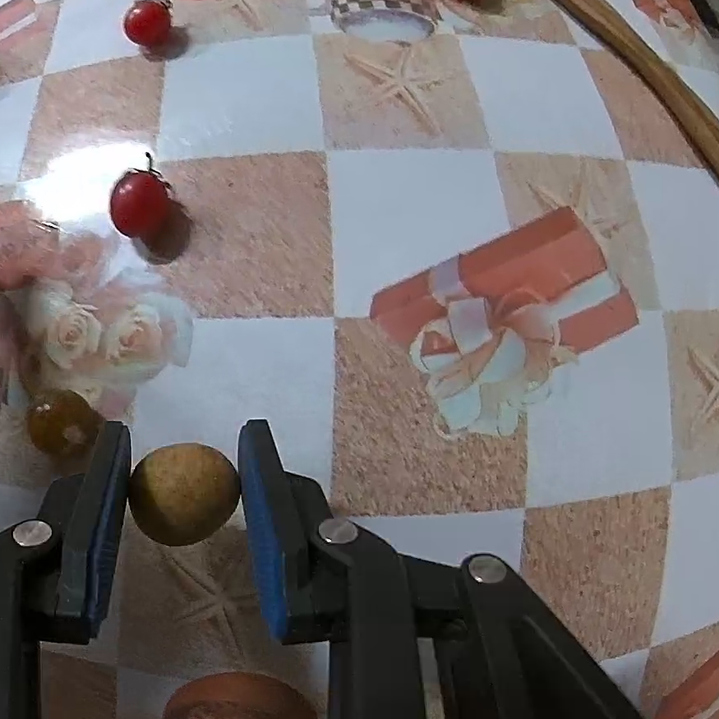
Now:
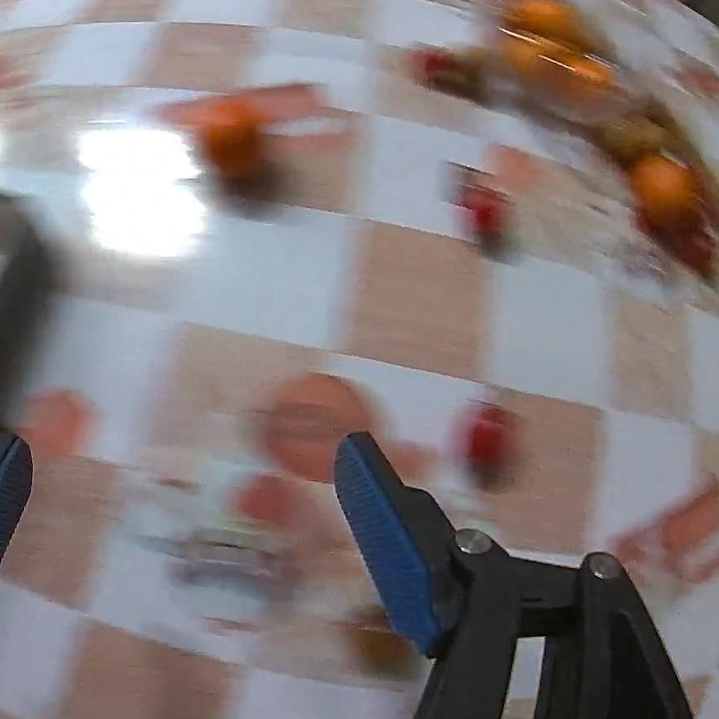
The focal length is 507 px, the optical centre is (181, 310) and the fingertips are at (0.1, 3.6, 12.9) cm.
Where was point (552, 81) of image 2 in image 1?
out of view
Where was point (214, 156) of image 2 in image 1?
out of view
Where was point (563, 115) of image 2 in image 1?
out of view
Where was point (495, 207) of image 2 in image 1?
[155, 17]
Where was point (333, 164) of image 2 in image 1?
[32, 44]
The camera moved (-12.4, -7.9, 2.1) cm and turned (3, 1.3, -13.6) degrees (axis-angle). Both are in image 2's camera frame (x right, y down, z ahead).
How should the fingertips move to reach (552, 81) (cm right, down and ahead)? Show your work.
In image 1: out of view, so can't triangulate
Depth by eye ≈ 19.5 cm
Right of the camera ≈ 19.8 cm
Down from the camera ≈ -12.2 cm
From the fingertips = (right, down, depth) − fingertips = (19.8, -12.2, 19.5) − (0.1, 3.6, 12.9) = (19.7, -15.8, 6.6) cm
Is that point where the fingertips would close? no
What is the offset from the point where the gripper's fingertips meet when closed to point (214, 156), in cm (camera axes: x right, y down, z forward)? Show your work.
In image 1: out of view, so can't triangulate
Depth by eye ≈ 21.3 cm
Right of the camera ≈ 1.4 cm
Down from the camera ≈ -6.7 cm
From the fingertips = (right, down, depth) − fingertips = (1.4, -6.7, 21.3) − (0.1, 3.6, 12.9) = (1.3, -10.3, 8.4) cm
Is that point where the fingertips would close? no
